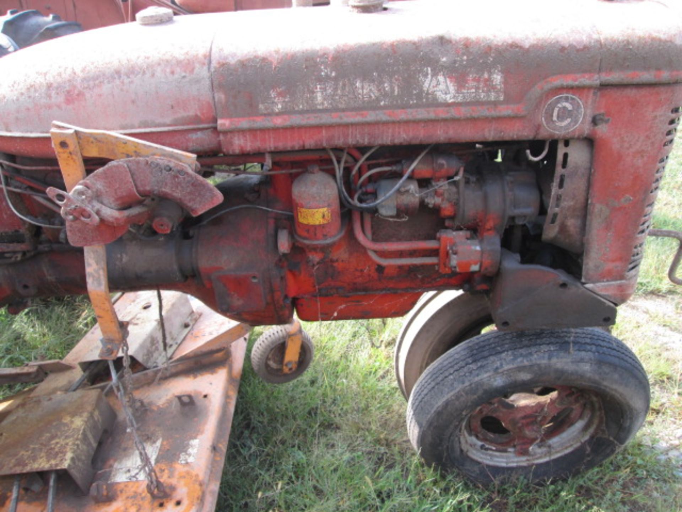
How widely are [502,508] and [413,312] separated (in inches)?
34.0

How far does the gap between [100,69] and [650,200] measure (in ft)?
5.52

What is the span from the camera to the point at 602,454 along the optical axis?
7.69ft

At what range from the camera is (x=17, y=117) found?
1694 millimetres

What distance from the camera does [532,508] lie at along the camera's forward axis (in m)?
2.30

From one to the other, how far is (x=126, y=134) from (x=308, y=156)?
0.52 m

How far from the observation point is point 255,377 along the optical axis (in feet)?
9.59

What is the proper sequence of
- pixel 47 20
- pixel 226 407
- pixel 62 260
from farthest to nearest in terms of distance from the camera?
pixel 47 20
pixel 226 407
pixel 62 260

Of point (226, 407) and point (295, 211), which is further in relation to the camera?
point (226, 407)

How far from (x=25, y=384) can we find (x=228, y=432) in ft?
4.09

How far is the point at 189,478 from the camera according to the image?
206cm

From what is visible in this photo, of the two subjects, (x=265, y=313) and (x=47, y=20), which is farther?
(x=47, y=20)

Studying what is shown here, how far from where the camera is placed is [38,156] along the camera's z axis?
1760 mm

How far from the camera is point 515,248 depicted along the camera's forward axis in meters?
2.10

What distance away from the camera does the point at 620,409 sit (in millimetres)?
2213

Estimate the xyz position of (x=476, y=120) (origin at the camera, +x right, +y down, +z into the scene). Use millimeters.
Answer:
(387, -386, 1712)

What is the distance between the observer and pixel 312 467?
2.45 metres

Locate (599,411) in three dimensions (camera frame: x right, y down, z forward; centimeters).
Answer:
(98, 59, 229)

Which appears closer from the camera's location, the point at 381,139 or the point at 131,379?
the point at 381,139

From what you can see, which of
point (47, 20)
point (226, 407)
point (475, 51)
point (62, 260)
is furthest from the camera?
point (47, 20)

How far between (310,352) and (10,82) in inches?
62.8

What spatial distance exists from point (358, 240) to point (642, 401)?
1227 mm

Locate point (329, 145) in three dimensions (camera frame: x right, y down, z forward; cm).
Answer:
(-3, -32, 173)
